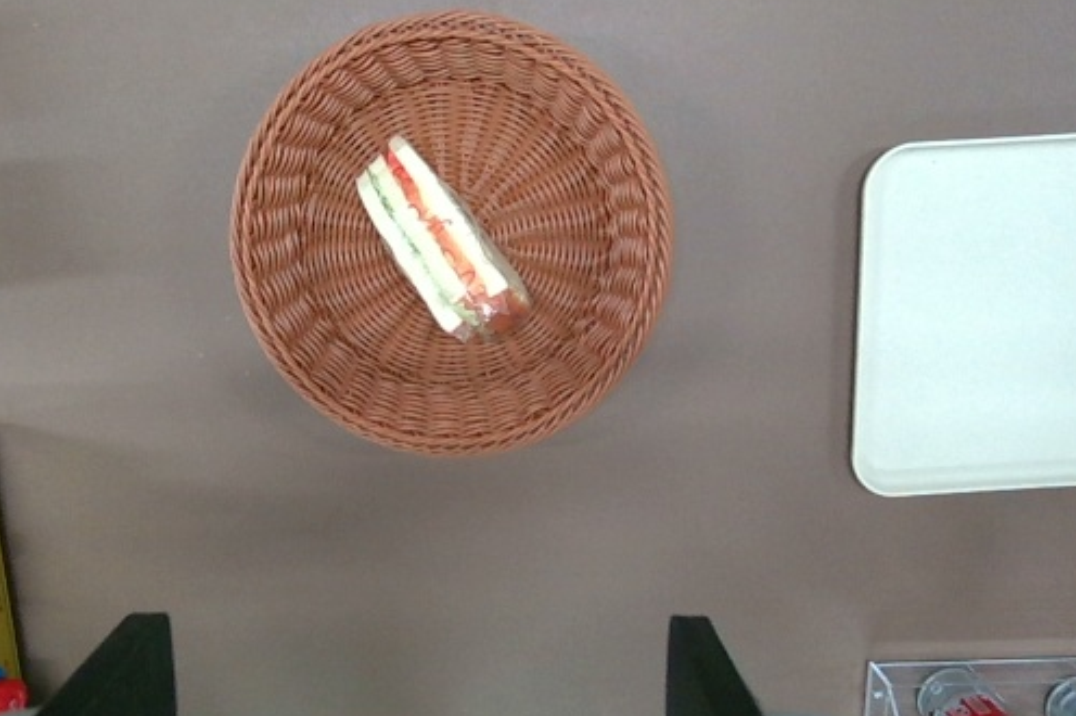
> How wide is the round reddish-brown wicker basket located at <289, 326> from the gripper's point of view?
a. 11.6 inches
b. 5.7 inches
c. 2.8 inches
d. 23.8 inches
a
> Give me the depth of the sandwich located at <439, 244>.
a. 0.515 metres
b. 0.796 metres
a
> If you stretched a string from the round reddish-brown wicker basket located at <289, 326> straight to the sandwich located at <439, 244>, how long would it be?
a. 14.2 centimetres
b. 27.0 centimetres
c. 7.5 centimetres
a
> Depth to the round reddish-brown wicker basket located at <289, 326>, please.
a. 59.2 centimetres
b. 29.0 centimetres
a
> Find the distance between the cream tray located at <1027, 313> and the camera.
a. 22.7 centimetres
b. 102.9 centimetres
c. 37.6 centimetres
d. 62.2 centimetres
d
